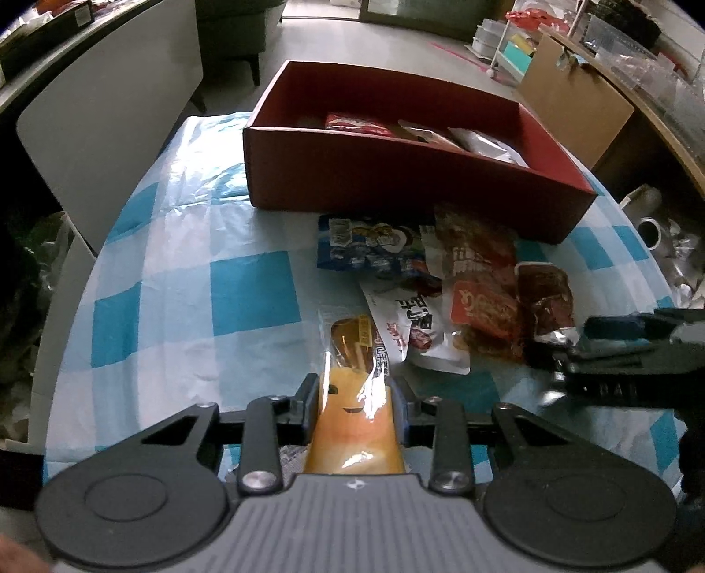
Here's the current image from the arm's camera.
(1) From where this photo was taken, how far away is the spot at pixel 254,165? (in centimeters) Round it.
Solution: about 20 centimeters
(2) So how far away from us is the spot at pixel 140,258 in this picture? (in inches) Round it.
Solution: about 8 inches
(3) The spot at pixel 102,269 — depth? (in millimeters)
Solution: about 207 millimeters
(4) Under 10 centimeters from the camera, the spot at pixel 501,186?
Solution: no
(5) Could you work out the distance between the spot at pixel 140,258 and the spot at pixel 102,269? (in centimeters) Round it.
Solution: about 4 centimeters
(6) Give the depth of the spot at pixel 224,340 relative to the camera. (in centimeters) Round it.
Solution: about 18 centimeters
